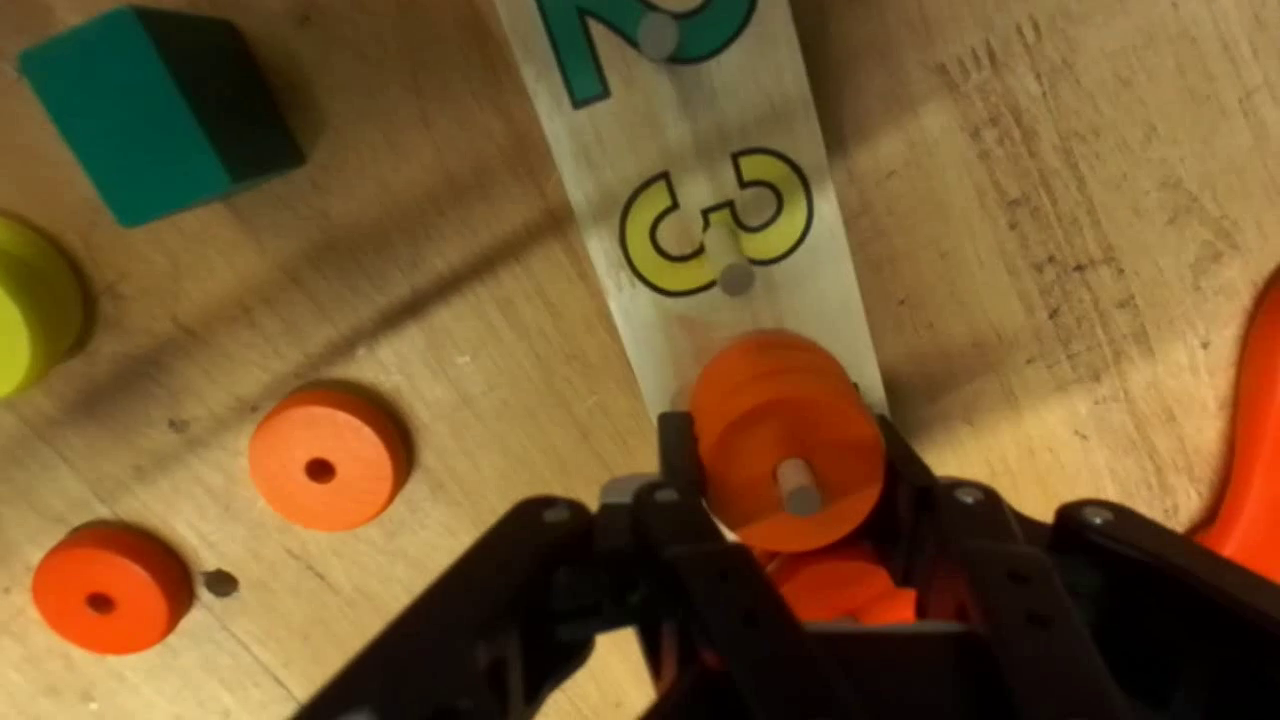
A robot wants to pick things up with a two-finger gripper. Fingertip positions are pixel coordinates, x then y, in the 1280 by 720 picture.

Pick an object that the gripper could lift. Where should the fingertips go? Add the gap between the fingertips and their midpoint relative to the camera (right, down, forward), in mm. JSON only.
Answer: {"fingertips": [[23, 513], [213, 644]], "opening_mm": 59, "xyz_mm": [-142, 59, 200]}

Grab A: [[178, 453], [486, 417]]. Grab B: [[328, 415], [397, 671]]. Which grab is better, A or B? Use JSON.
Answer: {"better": "A", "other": "finger_hits_object"}

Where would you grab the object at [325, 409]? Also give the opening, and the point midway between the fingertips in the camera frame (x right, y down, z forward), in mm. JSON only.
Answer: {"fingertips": [[229, 382], [433, 517]], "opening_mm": 59, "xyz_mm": [-78, 22, 185]}

